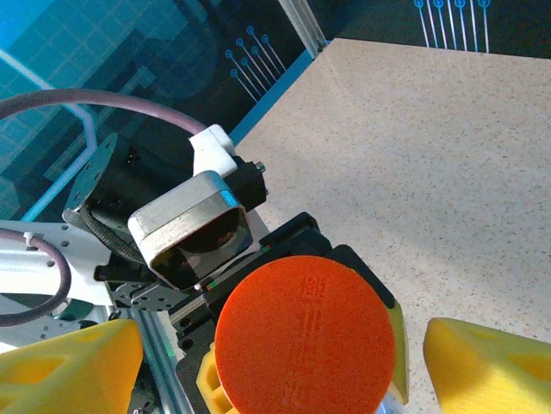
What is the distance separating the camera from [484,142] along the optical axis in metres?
0.46

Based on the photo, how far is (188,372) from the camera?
0.499ft

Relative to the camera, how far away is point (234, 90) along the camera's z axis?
80.7 cm

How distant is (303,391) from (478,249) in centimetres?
38.8

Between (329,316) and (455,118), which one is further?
(455,118)

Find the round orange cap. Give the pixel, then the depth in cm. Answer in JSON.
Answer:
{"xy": [306, 341], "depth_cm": 8.6}

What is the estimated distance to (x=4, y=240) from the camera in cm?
26.2

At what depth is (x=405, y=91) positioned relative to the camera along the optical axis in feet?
1.92

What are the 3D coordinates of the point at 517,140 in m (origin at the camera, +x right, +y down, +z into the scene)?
(0.314, -0.091, 0.434)

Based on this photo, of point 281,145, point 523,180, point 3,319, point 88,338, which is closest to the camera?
point 88,338

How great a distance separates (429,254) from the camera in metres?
0.42

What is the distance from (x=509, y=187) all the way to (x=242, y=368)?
1.455 feet

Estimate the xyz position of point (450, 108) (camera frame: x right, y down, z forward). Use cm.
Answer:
(26.9, -15.8, 51.7)

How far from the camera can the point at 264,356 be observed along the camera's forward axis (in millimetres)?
85

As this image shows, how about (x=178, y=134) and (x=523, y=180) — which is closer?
(x=523, y=180)

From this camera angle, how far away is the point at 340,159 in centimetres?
58.6

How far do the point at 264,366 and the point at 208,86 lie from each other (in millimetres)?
771

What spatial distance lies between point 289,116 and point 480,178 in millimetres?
415
